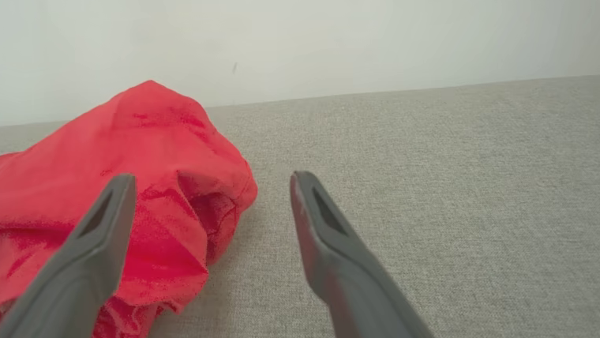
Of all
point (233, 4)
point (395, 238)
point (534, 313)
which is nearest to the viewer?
point (534, 313)

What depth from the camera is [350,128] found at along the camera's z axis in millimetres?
348

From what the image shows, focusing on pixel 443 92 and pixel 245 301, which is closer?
pixel 245 301

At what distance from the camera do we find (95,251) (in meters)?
0.08

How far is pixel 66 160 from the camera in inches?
7.33

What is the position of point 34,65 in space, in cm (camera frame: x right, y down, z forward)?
(-43.0, -17.2, 56.8)

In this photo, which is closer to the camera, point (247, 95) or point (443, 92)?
point (443, 92)

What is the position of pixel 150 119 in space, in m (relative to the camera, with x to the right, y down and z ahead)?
(-0.084, -0.028, 0.209)

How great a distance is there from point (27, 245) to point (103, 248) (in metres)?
0.12

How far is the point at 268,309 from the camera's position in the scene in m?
0.20

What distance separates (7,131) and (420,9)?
0.56m

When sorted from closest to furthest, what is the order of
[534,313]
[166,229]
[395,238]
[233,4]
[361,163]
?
[166,229] < [534,313] < [395,238] < [361,163] < [233,4]

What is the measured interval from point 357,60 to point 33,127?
0.44 metres

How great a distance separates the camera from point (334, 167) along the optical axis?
0.968ft

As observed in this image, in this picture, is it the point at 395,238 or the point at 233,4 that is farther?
the point at 233,4

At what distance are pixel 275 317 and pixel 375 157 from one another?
15.4 cm

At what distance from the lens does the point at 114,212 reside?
90 millimetres

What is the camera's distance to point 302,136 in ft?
1.13

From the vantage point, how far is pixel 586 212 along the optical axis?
247 mm

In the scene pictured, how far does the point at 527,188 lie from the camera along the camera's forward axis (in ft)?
0.87

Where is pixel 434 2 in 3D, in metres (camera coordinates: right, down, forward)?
(0.170, -0.213, 0.534)

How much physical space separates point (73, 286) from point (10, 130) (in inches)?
19.34

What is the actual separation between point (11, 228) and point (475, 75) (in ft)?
1.91
